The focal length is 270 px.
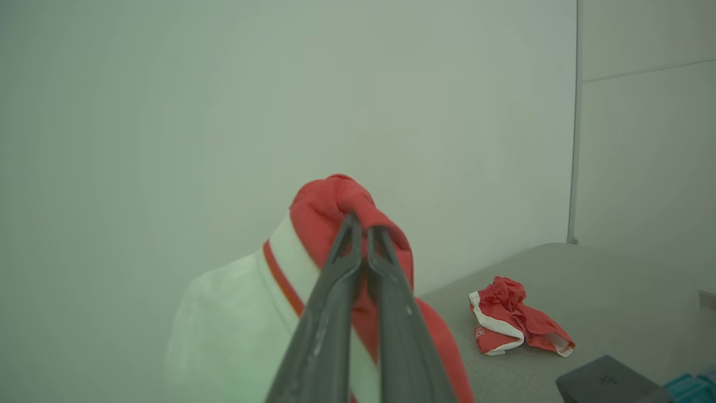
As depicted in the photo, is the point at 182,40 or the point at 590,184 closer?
the point at 182,40

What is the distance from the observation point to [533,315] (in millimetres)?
556

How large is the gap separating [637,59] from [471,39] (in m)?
0.51

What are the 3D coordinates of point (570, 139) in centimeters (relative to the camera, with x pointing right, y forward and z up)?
(80.0, 100.2, 27.5)

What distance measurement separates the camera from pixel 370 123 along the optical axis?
0.68 metres

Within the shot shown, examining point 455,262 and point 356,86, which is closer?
point 356,86

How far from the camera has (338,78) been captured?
2.014ft

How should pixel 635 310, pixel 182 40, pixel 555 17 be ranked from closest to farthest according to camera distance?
pixel 182 40, pixel 635 310, pixel 555 17

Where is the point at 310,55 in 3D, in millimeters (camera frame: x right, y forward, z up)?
(-102, 572, 333)

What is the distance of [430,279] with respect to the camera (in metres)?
0.86

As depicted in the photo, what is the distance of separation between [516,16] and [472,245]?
0.72 metres

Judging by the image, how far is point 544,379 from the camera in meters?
0.47

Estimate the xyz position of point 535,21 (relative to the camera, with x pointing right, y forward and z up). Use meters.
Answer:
(0.562, 0.833, 0.607)

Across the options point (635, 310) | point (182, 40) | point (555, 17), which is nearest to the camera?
point (182, 40)

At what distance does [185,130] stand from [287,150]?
0.620 ft

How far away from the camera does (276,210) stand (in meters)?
0.59

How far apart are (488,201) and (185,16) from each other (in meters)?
0.92

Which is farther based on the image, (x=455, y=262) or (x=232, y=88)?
(x=455, y=262)

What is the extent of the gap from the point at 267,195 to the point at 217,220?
4.21 inches

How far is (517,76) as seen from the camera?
2.775 feet

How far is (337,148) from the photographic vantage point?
647 mm

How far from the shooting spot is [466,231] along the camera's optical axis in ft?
2.94

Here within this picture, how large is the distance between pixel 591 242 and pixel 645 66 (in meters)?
0.58
